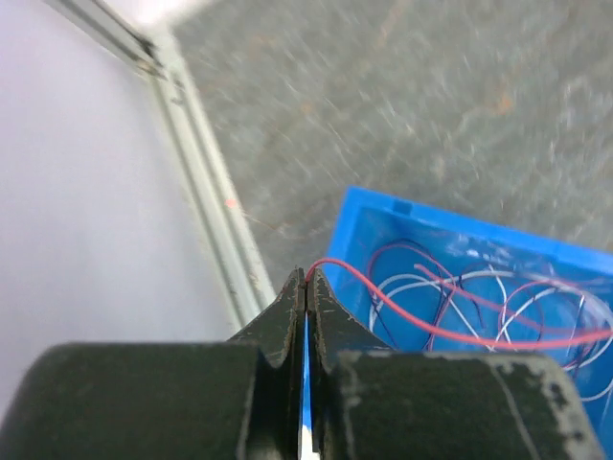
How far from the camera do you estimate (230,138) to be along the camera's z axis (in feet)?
1.295

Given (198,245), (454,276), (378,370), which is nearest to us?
(378,370)

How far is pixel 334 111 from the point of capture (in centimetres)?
36.9

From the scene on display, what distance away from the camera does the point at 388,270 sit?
33.1 cm

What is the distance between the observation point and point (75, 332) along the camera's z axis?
233mm

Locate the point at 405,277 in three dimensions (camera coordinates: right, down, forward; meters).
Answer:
(0.081, 0.041, 0.327)

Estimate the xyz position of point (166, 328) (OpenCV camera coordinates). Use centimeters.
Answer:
(-12.3, 8.2, 31.4)

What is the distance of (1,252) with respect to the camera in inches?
8.28

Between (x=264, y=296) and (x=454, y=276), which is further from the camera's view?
(x=264, y=296)

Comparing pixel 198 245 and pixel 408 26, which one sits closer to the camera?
pixel 408 26

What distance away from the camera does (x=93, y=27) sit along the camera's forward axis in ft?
1.324

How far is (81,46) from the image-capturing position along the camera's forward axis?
383 millimetres

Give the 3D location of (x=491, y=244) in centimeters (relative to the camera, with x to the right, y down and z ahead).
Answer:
(11.0, 0.9, 23.0)

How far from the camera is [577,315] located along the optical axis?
29.1 centimetres

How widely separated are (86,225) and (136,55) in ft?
0.923

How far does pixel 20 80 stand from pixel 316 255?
0.273 metres

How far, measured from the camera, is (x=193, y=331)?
34.7 centimetres

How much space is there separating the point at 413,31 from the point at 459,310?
0.264 metres

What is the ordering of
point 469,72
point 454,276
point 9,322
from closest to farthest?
point 9,322 < point 454,276 < point 469,72

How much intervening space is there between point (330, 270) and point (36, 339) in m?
0.172

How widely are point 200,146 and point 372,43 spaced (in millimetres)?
208

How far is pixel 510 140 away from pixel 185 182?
13.26 inches
